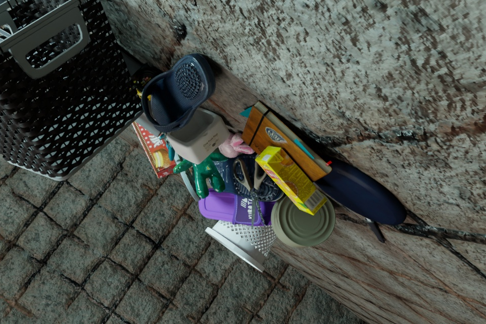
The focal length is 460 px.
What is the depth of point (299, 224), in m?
0.97
